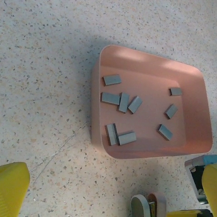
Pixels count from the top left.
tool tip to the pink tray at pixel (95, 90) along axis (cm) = 12
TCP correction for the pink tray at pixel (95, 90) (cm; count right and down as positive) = [-2, 0]
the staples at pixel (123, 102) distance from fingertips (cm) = 15
